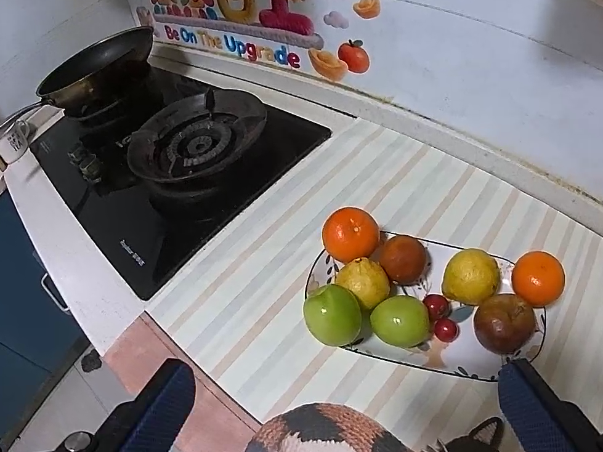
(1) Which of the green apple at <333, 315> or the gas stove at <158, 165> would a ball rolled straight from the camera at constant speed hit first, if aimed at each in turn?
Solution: The green apple.
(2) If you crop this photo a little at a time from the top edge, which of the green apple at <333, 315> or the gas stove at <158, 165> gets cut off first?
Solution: The gas stove.
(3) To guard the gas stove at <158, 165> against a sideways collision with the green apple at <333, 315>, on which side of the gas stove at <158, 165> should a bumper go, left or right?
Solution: Right.
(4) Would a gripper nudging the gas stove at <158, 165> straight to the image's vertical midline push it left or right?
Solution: Right.
